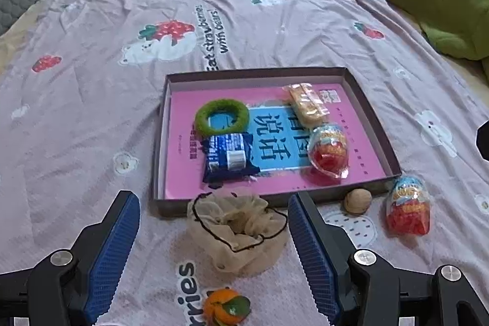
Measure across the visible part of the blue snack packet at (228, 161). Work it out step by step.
Actual size ≈ 5.8 cm
Edge pixels: (223, 134), (232, 179)
Apparent size = sqrt((232 - 223)^2 + (179 - 134)^2) = 46 px
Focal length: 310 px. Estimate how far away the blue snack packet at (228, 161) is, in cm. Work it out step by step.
Distance from the camera = focal length * actual size / apparent size = 310 * 5.8 / 46 = 39.1 cm
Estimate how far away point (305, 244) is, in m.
0.095
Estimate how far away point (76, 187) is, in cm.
35.1
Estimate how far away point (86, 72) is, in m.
0.526
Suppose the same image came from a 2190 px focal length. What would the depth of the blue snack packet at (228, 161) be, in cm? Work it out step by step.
Distance from the camera = focal length * actual size / apparent size = 2190 * 5.8 / 46 = 276.1 cm
